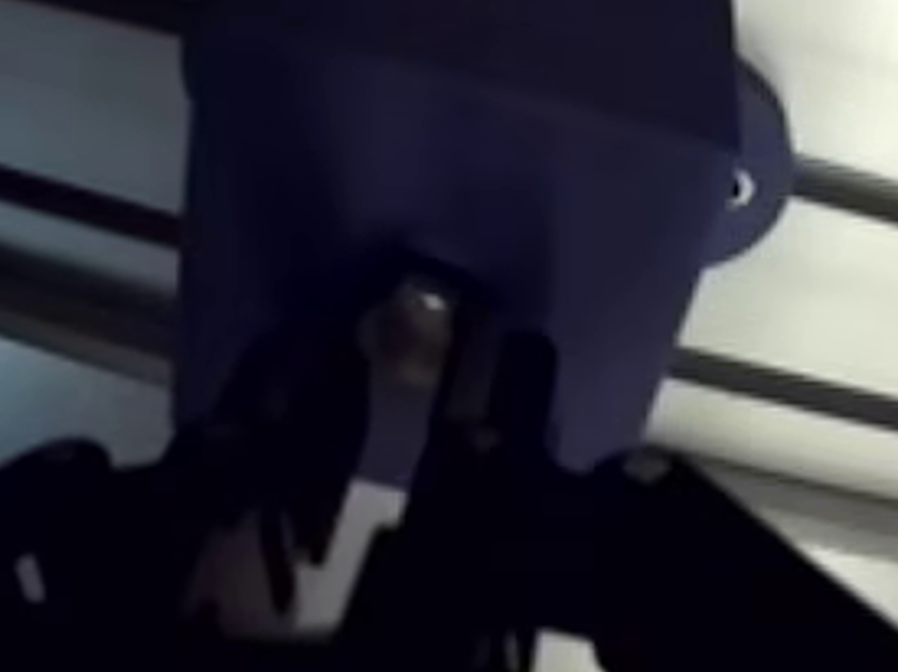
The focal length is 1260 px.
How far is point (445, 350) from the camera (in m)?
0.170
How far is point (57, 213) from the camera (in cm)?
25.7
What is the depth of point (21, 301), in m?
0.263
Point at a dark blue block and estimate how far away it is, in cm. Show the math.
Position in the image: (458, 63)
Edge pixels: (192, 139), (724, 204)
Span in the image = √((724 − 192)² + (204 − 139)²) = 536 px
Physical span ≈ 7.3 cm
Depth = focal length × physical span / span in the image = 1260 × 7.3 / 536 = 17.2 cm
